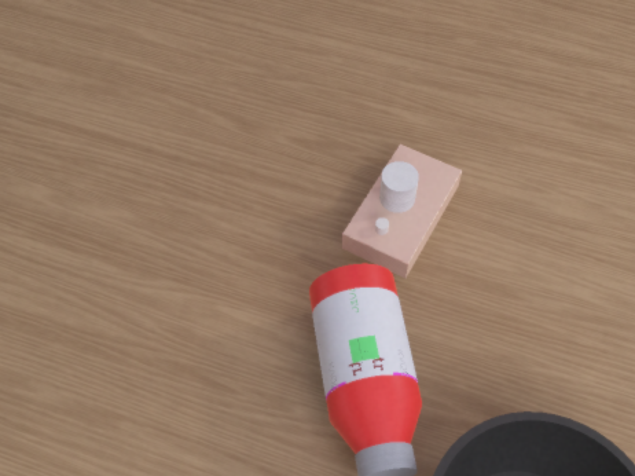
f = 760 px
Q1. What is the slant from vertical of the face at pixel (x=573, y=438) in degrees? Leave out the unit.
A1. 6

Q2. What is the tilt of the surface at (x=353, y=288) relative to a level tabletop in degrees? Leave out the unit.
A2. 4

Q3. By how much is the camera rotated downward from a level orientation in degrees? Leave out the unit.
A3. 58

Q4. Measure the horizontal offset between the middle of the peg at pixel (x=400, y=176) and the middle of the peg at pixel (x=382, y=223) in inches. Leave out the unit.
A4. 1.0

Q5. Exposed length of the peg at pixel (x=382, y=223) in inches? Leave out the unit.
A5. 0.3

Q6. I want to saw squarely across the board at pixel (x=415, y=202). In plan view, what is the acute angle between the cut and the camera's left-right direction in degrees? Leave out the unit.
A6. 31

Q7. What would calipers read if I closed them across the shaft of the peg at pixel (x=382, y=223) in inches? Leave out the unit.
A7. 0.3

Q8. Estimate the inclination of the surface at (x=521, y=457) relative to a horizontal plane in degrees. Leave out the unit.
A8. 63

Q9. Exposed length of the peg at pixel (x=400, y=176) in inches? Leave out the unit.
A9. 0.9

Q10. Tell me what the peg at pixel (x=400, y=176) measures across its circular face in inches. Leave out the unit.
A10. 0.9

